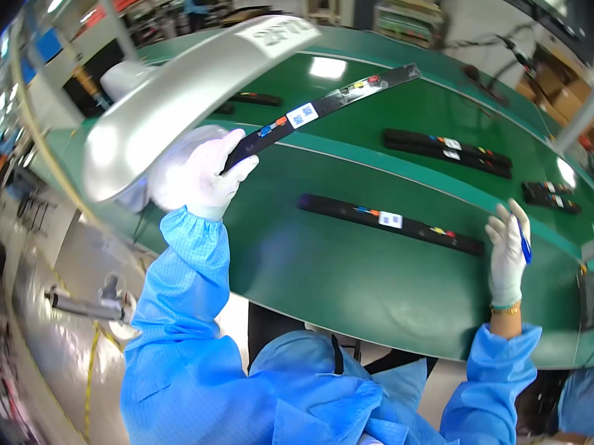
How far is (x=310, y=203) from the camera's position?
388mm

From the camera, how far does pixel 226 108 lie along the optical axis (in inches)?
20.11

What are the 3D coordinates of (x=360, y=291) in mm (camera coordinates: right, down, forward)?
(94, 102, 332)

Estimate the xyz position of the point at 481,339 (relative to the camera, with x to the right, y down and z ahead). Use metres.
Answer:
(0.286, 0.180, 0.249)

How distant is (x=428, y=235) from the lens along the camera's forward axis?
0.34m

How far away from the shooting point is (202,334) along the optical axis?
308 millimetres

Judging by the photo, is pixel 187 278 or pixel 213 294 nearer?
pixel 187 278

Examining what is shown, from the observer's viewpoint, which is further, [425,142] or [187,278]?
[425,142]

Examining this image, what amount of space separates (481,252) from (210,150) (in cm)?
45.8

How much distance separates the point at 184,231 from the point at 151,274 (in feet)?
0.31

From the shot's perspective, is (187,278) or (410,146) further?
(410,146)

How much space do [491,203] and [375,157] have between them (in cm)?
26.0

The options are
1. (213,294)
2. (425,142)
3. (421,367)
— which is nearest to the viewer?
(213,294)

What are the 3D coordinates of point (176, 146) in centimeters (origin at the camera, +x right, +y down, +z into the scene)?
(-24.6, -15.6, 42.1)

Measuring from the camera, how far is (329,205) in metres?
0.38

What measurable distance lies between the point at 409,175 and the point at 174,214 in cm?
39.3

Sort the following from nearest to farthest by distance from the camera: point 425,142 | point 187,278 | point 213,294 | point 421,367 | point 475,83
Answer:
1. point 187,278
2. point 213,294
3. point 425,142
4. point 421,367
5. point 475,83

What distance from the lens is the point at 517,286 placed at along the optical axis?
23.4 cm

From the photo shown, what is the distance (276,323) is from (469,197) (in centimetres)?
53.9

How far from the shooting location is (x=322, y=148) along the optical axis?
1.460 feet

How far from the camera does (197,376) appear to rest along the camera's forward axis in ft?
0.55

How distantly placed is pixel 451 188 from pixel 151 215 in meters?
0.60

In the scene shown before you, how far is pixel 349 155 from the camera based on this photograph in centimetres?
42.5
